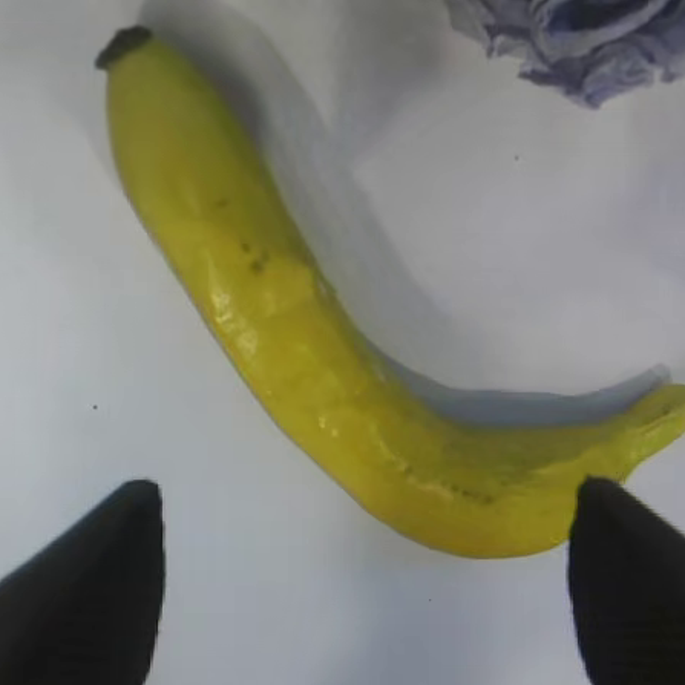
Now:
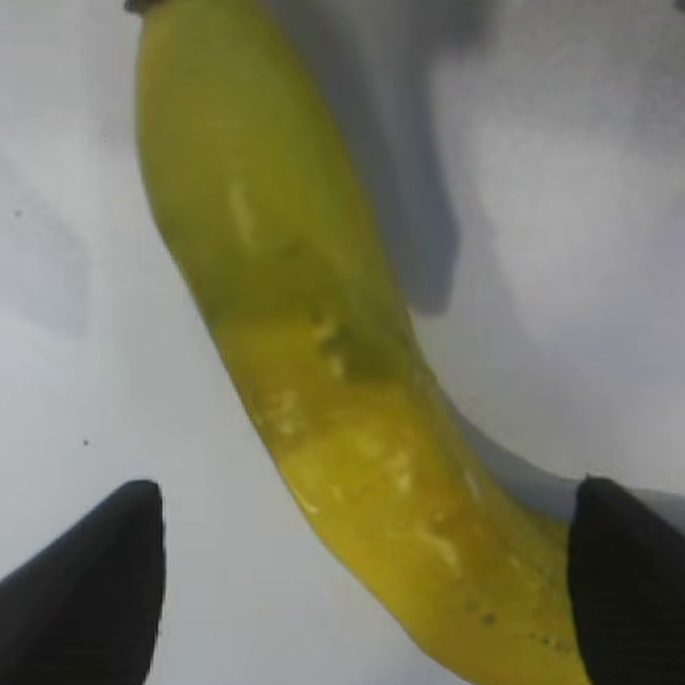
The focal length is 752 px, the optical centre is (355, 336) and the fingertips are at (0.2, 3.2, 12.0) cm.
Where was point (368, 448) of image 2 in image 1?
[296, 342]
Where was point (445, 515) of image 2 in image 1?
[360, 390]
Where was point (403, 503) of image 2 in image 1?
[328, 384]
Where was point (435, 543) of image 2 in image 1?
[357, 413]
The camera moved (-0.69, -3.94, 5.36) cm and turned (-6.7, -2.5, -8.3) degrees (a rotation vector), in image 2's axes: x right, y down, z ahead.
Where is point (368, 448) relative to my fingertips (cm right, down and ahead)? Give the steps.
Match in image 1: (296, 342)
Lens distortion: small
Without the rotation = (296, 342) rotated by (6.7, 2.5, 8.3) degrees = (335, 248)
Parallax in y = 248 - 448 = -200 px
Pixels from centre = 248 - 336 = -88 px
Depth = (focal length * move down - pixels from centre * move ahead) / parallax = (752 * (-3.94) - (-88) * 5.36) / (-200) = (-2962.88 - (-471.68)) / (-200) = -2491.2 / (-200) = 12.5 cm
Right of the camera = (x - centre x) * depth / focal length = (368 - 355) * 12.5 / 752 = 0.2 cm
Down from the camera = (y - centre y) * depth / focal length = (448 - 336) * 12.5 / 752 = 1.9 cm
From the fingertips = (right, down, depth) - fingertips = (0.2, 1.9, 12.5) - (0.2, 3.2, 12.0) = (0.0, -1.3, 0.5) cm
If I closed now, would that point be between the fingertips? maybe
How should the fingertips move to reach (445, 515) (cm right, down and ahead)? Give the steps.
Match in image 1: (360, 390)
Lens distortion: small
Without the rotation = (360, 390) rotated by (6.7, 2.5, 8.3) degrees = (391, 305)
Parallax in y = 305 - 515 = -210 px
Pixels from centre = 305 - 336 = -31 px
Depth = (focal length * move down - pixels from centre * move ahead) / parallax = (752 * (-3.94) - (-31) * 5.36) / (-210) = (-2962.88 - (-166.16)) / (-210) = -2796.72 / (-210) = 13.3 cm
Right of the camera = (x - centre x) * depth / focal length = (445 - 355) * 13.3 / 752 = 1.6 cm
Down from the camera = (y - centre y) * depth / focal length = (515 - 336) * 13.3 / 752 = 3.2 cm
From the fingertips = (right, down, depth) - fingertips = (1.6, 3.2, 13.3) - (0.2, 3.2, 12.0) = (1.4, 0.0, 1.3) cm
If I closed now, would that point be between the fingertips? maybe
